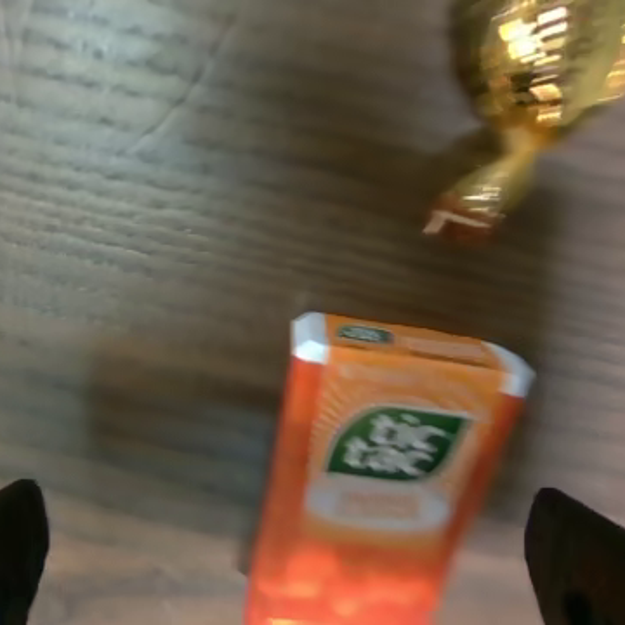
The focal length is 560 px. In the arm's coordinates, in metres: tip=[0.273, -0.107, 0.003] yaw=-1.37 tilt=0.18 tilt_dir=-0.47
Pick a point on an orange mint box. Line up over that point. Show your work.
Orange mint box: pixel (400, 460)
Spot straight below the gripper: (275, 522)
Offset right in the picture ≈ 0.020 m
Offset up in the picture ≈ 0.014 m
Picture right, in the arm's axes = (cos(yaw), sin(yaw)) = (cos(-1.37), sin(-1.37)) = (0.199, -0.980)
Picture up, in the arm's axes = (-sin(yaw), cos(yaw)) = (0.980, 0.199)
Move = offset right × picture right + offset up × picture up = 0.020 × (0.199, -0.980) + 0.014 × (0.980, 0.199) = (0.018, -0.017) m
Goal = tip + move = (0.273, -0.107) + (0.018, -0.017) = (0.291, -0.124) m
Length of the move = √(0.018² + (-0.017)²) = 0.025 m
Lined up before moving (within 0.02 m)? 0.025 ≥ 0.02, so no
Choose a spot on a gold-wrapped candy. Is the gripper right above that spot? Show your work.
Gold-wrapped candy: pixel (540, 51)
Spot straight below the gripper: (275, 522)
Offset right in the picture ≈ 0.038 m
Offset up in the picture ≈ 0.074 m
Picture right, in the arm's axes = (cos(yaw), sin(yaw)) = (cos(-1.37), sin(-1.37)) = (0.199, -0.980)
Picture up, in the arm's axes = (-sin(yaw), cos(yaw)) = (0.980, 0.199)
Move = offset right × picture right + offset up × picture up = 0.038 × (0.199, -0.980) + 0.074 × (0.980, 0.199) = (0.080, -0.023) m
Goal = tip + move = (0.273, -0.107) + (0.080, -0.023) = (0.353, -0.130) m
Length of the move = √(0.080² + (-0.023)²) = 0.083 m
Lined up (within 0.02 m)? 0.083 ≥ 0.02, so no
